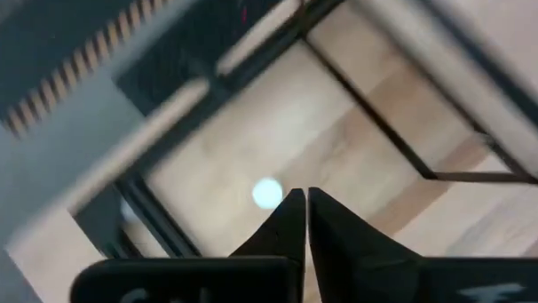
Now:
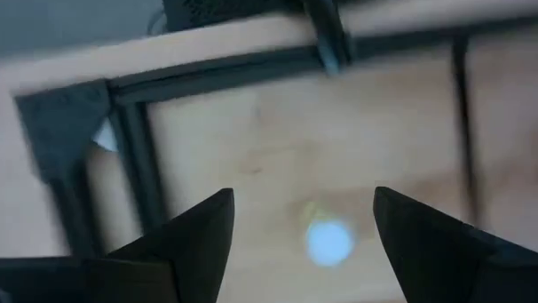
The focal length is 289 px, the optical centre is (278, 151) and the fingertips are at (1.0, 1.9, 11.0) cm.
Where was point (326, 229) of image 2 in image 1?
[261, 185]
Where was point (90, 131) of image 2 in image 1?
[116, 212]
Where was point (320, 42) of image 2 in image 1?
[213, 87]
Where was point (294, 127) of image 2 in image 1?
[232, 144]
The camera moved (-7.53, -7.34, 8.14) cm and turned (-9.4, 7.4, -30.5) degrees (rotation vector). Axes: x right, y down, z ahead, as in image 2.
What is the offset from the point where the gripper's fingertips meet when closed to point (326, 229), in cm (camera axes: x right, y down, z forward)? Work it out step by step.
Same point in image 1: (261, 185)
Lens distortion: small
Without the rotation = (261, 185) rotated by (9.4, -7.4, 30.5) degrees = (222, 116)
Parallax in y = 116 - 229 = -113 px
Pixels from centre = 116 - 151 = -35 px
Depth = (focal length · move down - pixels from centre · move ahead) / parallax = (289 · (-7.34) - (-35) · 8.14) / (-113) = (-2121.26 - (-284.9)) / (-113) = -1836.36 / (-113) = 16.3 cm
Right of the camera = (x - centre x) · depth / focal length = (326 - 278) · 16.3 / 289 = 2.7 cm
Down from the camera = (y - centre y) · depth / focal length = (229 - 151) · 16.3 / 289 = 4.4 cm
Offset = (right, down, depth) - fingertips = (2.7, 4.4, 16.3) - (1.0, 1.9, 11.0) = (1.7, 2.5, 5.3) cm
Would the fingertips close on that exact spot? no
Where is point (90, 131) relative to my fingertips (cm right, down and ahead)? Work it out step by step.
Same point in image 1: (116, 212)
Lens distortion: small
Without the rotation = (116, 212) rotated by (9.4, -7.4, 30.5) degrees = (67, 60)
Parallax in y = 60 - 131 = -71 px
Pixels from centre = 60 - 151 = -91 px
Depth = (focal length · move down - pixels from centre · move ahead) / parallax = (289 · (-7.34) - (-91) · 8.14) / (-71) = (-2121.26 - (-740.74)) / (-71) = -1380.52 / (-71) = 19.4 cm
Right of the camera ≈ -12.8 cm
Down from the camera ≈ -1.3 cm
Offset = (right, down, depth) - fingertips = (-12.8, -1.3, 19.4) - (1.0, 1.9, 11.0) = (-13.8, -3.2, 8.4) cm
Would the fingertips close on that exact spot? no
